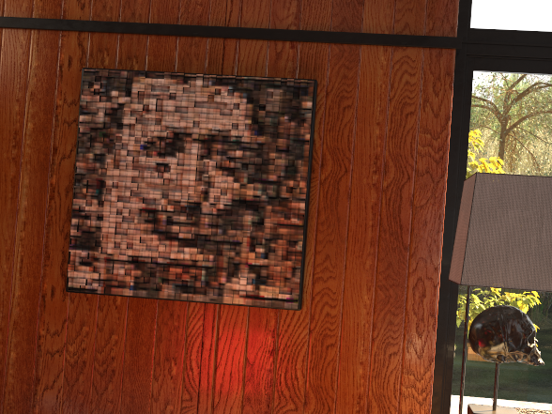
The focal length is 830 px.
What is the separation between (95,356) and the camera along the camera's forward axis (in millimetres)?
3246

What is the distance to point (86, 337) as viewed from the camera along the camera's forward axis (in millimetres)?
3253

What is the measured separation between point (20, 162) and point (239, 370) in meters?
1.19

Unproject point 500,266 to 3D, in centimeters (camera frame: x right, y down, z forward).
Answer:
(54, 14, 197)

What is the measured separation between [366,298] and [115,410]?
1.07m

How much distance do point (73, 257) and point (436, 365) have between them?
145 centimetres

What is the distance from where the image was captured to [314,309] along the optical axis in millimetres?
3157

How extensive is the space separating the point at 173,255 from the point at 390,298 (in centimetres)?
84

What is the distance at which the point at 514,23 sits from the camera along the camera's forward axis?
3198mm

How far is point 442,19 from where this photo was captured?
315 cm

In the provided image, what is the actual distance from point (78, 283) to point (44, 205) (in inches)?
13.8

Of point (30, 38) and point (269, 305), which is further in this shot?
point (30, 38)

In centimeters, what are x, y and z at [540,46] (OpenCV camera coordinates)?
(100, -61, 316)

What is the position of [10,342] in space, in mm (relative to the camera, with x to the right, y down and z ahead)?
(-1046, 534, 3288)

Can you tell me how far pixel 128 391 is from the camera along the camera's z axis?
10.6 ft

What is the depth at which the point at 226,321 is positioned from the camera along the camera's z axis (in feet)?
10.5

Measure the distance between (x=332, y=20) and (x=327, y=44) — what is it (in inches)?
3.8

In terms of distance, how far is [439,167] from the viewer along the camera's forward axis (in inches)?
123

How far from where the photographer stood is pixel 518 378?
10.3 ft

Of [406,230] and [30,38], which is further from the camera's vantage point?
[30,38]
